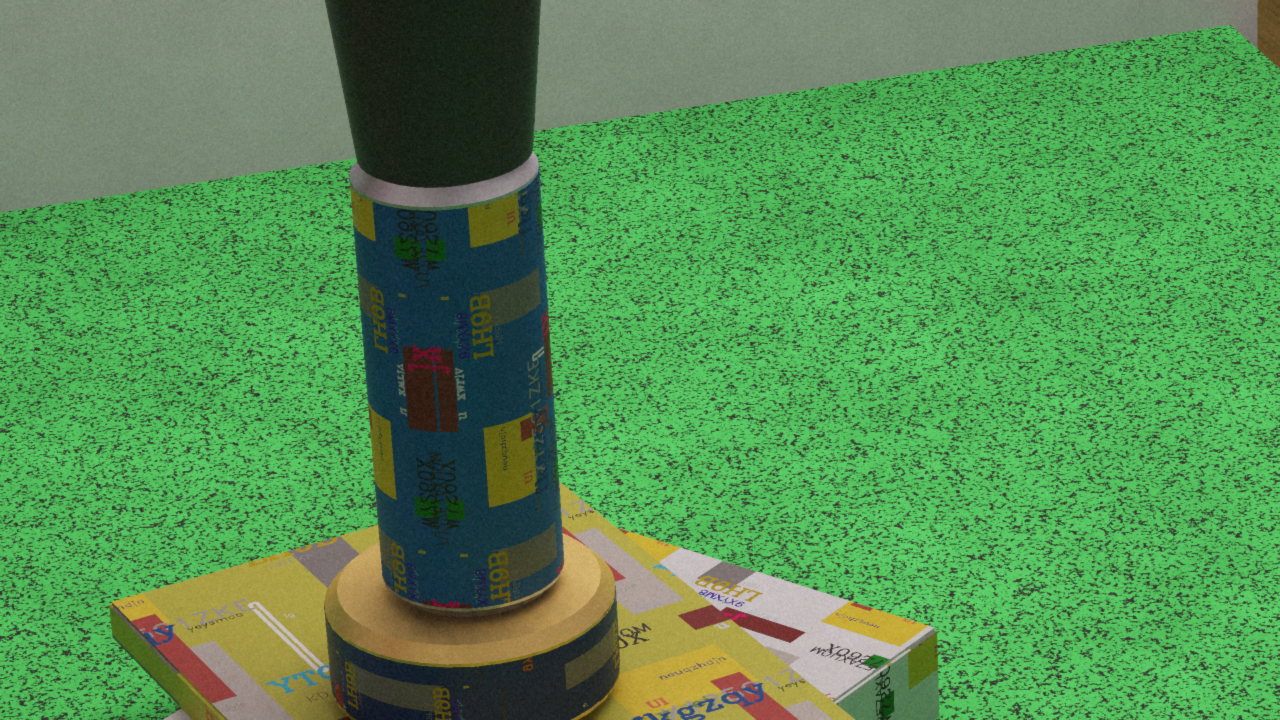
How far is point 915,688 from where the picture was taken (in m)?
1.425

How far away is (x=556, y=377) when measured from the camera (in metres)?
1.670

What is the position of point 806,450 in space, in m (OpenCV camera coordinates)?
(0.057, 0.031, 1.608)

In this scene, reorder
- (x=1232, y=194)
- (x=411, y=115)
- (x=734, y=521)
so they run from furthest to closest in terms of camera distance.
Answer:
(x=1232, y=194)
(x=734, y=521)
(x=411, y=115)

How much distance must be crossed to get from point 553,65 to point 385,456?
55.5 centimetres

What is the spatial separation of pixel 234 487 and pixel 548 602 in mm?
276

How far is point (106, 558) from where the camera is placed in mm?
1562

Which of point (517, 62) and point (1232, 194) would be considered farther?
point (1232, 194)

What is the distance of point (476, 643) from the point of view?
1334mm

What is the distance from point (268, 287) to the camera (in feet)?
5.752

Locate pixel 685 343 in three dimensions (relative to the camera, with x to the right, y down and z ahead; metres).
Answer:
(0.016, -0.006, 1.691)

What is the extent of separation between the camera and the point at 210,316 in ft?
5.683

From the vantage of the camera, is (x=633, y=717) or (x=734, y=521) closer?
(x=633, y=717)

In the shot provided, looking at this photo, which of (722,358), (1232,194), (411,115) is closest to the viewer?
(411,115)

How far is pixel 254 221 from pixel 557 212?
11.7 cm

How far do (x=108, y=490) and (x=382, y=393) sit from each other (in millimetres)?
305

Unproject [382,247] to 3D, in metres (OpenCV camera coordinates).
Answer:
(-0.071, -0.031, 1.301)

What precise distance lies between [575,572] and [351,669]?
72 mm

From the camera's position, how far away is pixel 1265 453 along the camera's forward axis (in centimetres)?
158.9

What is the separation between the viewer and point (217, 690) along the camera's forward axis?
4.556 ft

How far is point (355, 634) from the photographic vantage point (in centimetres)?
134.7

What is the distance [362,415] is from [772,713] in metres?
0.331
